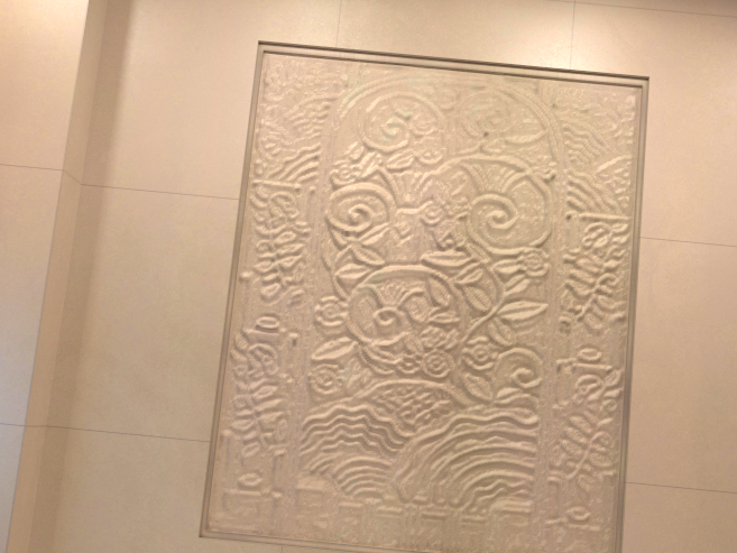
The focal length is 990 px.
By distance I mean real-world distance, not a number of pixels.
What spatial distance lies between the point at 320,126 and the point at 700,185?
1035 millimetres

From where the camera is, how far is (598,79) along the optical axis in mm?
2708

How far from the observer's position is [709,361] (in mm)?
2576

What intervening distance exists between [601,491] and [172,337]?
118cm

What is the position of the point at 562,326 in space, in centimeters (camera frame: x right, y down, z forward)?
(51, 13, 262)

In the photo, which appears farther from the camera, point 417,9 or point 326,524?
point 417,9

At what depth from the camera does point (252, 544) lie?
2525 millimetres

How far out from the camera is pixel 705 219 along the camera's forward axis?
2.63m

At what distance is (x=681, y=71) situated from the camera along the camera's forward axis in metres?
2.69

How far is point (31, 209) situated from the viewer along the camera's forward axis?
8.22 ft

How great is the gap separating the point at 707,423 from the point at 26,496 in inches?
68.1

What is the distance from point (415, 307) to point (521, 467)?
0.50 meters

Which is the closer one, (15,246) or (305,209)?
(15,246)

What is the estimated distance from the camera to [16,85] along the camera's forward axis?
8.38 ft

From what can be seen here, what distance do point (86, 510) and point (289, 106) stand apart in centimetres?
119

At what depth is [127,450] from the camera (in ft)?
8.41

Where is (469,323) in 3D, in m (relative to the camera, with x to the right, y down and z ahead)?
(0.27, 0.12, 2.63)

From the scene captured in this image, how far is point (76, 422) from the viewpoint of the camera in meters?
2.58

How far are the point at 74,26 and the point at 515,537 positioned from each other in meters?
1.74

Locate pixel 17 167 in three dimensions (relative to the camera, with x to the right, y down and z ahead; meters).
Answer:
(-0.88, -0.27, 2.52)
